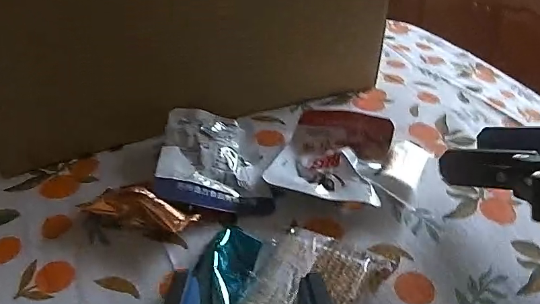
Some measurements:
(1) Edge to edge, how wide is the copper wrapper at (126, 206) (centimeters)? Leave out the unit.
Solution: 2.2
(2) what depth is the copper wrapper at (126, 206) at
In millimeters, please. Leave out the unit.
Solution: 206
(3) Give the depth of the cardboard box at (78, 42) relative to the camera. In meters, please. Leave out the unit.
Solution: 0.216
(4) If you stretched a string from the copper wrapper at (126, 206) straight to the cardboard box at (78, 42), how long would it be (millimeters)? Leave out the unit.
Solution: 100
